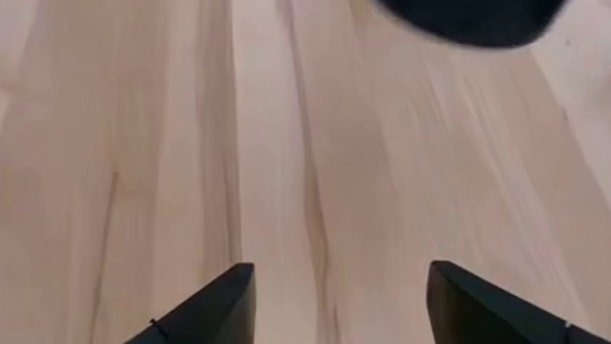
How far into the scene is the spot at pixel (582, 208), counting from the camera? 31.0 centimeters.
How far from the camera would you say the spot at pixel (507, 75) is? 37.4 centimeters.
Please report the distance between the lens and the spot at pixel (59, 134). 29.0 centimeters.
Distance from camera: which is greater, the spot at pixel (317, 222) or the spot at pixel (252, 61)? The spot at pixel (252, 61).
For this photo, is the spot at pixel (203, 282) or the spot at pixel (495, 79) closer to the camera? The spot at pixel (203, 282).
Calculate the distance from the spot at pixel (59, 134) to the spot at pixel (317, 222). 16.3 centimeters.
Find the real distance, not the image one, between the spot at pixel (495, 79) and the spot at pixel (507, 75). 1.3 centimeters.
